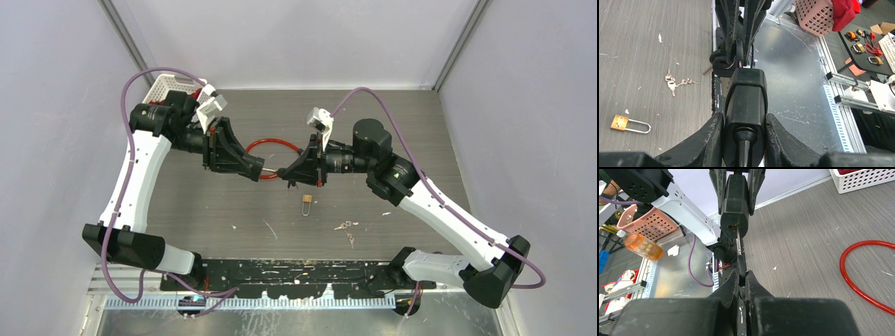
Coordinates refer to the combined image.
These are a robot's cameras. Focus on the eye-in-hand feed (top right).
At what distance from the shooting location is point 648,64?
535 millimetres

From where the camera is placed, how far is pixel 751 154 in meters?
0.105

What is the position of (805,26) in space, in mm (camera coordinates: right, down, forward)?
(260, -255, 978)

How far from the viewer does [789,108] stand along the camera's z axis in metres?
0.699

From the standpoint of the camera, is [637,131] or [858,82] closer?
[637,131]

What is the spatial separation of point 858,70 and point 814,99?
0.516 m

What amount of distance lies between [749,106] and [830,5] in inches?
34.50

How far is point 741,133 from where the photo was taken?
109 mm

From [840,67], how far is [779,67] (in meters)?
0.429

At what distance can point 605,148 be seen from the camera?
397 millimetres

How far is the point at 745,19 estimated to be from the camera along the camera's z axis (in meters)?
0.188

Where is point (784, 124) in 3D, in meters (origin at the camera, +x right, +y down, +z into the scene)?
(0.114, 0.126, 0.651)

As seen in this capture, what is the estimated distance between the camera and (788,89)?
74.5cm

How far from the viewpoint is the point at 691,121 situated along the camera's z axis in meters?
0.512

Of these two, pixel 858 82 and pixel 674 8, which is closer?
pixel 674 8

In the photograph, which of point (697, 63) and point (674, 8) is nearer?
point (697, 63)

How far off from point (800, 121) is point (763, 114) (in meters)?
0.604
